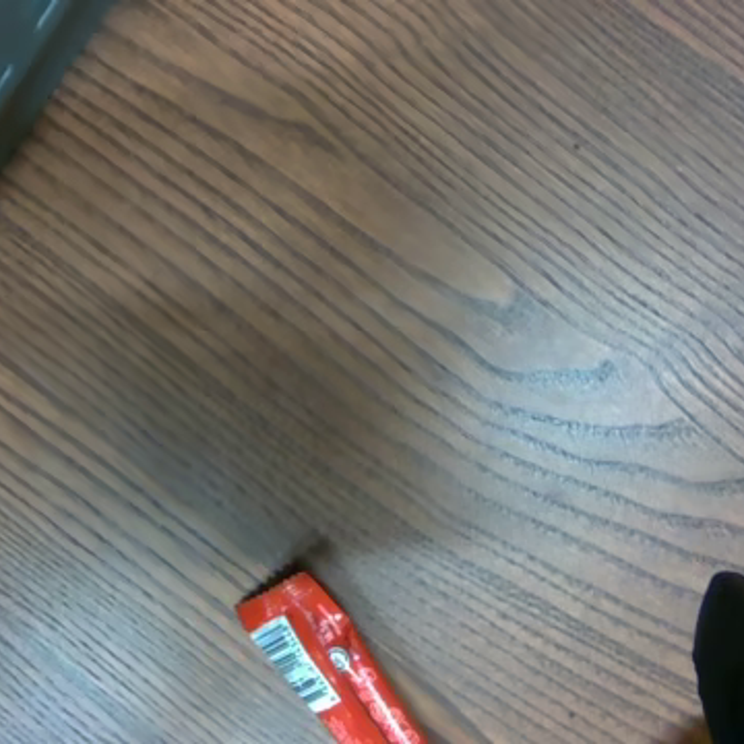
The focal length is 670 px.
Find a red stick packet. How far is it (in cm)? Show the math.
Location: (294, 618)
Opposite edges: (302, 696), (364, 647)
Span in the image = √((364 − 302)² + (696 − 647)²) = 79 px
Real span ≈ 2.6 cm
Distance = focal length × real span ÷ span in the image = 670 × 2.6 ÷ 79 = 22.1 cm
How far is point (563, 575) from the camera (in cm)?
22.4
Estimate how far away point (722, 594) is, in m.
0.087
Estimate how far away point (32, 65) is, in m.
0.190
